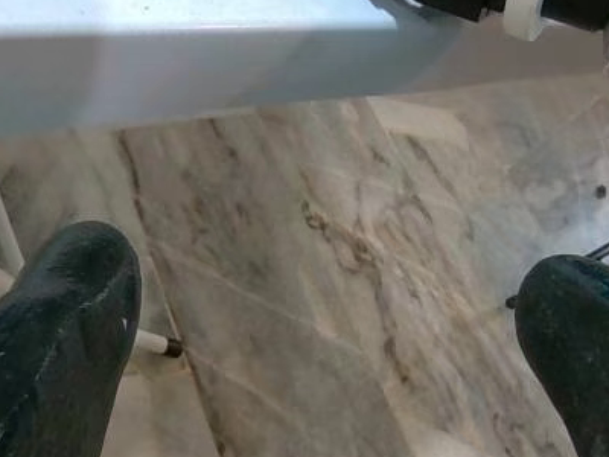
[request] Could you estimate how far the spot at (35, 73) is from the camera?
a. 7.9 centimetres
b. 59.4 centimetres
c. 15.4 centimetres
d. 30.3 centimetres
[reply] c. 15.4 centimetres
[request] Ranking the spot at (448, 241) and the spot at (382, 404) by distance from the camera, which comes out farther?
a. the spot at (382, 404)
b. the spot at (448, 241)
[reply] b. the spot at (448, 241)
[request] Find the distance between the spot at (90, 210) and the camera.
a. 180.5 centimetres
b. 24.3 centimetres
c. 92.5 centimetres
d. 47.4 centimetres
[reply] c. 92.5 centimetres
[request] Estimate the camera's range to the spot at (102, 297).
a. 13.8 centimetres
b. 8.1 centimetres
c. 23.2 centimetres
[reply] b. 8.1 centimetres
